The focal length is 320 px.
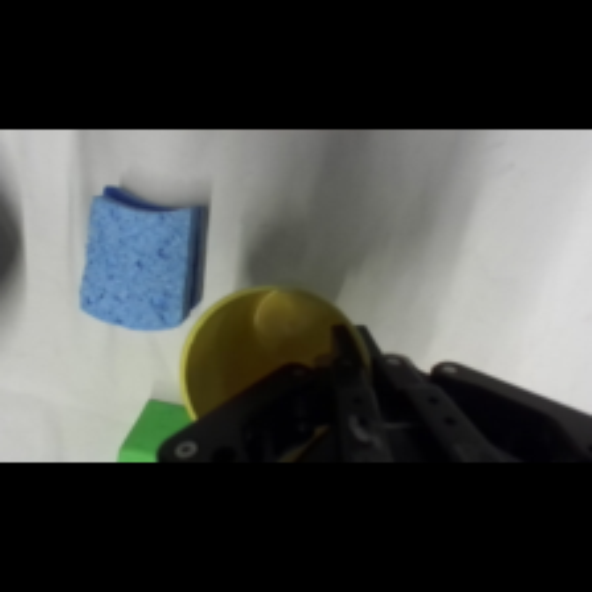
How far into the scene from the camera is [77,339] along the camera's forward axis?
229 mm

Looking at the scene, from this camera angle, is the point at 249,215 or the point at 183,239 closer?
the point at 183,239

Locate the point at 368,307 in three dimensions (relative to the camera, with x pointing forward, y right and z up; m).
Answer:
(0.232, 0.052, -0.006)

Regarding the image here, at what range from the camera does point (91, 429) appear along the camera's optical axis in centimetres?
25.0

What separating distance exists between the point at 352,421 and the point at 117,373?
0.217 m

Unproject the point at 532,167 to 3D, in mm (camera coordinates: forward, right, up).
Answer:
(210, 155, 87)

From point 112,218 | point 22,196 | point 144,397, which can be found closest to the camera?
point 112,218

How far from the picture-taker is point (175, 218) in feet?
0.559

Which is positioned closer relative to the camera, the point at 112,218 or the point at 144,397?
the point at 112,218

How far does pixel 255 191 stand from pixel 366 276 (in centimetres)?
9.4

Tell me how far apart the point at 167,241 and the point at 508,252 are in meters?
0.226

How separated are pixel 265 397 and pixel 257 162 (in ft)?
0.509

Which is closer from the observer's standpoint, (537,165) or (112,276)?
(112,276)

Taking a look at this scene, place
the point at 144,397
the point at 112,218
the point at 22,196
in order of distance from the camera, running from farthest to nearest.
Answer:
the point at 144,397
the point at 22,196
the point at 112,218

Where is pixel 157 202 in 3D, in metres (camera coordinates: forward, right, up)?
(0.204, -0.089, 0.063)

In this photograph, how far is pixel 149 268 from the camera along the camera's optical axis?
177 millimetres

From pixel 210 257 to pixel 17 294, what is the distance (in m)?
0.134

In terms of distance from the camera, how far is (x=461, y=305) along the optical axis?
0.771 feet

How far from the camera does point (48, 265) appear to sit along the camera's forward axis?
213 mm

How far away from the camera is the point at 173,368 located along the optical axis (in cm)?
23.9

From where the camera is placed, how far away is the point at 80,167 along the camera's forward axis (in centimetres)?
19.7

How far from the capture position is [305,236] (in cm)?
21.5

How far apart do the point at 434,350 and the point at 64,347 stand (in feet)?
0.895
